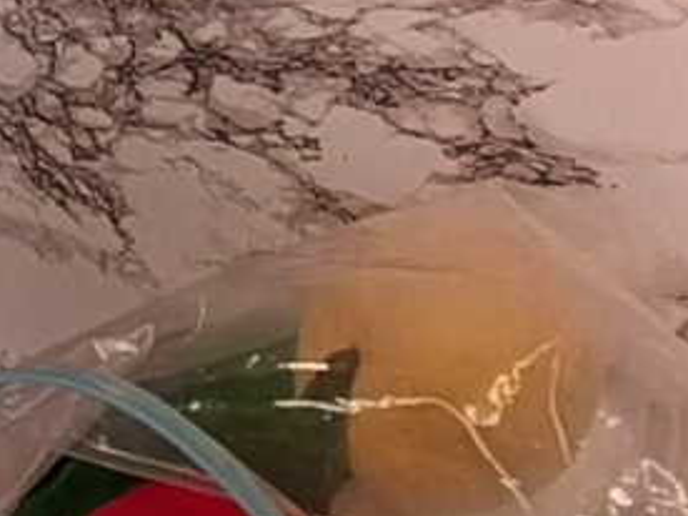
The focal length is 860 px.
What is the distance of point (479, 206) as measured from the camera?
34.9cm

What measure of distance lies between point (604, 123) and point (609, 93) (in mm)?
16

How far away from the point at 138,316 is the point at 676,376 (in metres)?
0.21

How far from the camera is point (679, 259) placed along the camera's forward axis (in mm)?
328

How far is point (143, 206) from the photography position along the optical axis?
0.37 metres

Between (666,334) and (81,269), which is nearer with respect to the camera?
(666,334)

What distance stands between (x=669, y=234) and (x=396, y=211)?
11.3 cm

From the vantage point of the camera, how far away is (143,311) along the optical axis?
34.6cm

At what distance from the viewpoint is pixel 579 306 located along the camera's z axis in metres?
0.31

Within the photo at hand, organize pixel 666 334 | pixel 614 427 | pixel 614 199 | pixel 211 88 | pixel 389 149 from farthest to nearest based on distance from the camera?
pixel 211 88 > pixel 389 149 > pixel 614 199 > pixel 666 334 > pixel 614 427

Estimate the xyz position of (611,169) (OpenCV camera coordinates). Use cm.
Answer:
(11.2, -3.6, 34.9)

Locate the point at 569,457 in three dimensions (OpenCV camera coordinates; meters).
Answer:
(0.076, 0.065, 0.277)

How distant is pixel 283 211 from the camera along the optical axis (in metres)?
0.36

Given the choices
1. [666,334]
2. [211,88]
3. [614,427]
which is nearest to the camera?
[614,427]

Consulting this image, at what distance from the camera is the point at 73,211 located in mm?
376

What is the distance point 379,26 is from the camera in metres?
0.40

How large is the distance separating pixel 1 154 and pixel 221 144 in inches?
4.50

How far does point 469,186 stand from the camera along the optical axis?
354 millimetres

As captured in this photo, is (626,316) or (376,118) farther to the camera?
(376,118)

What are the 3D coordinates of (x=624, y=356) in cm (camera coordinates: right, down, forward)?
(10.1, 3.5, 29.8)

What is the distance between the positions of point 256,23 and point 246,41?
1.1cm

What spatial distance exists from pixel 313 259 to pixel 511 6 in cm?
15.7

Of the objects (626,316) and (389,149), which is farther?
(389,149)
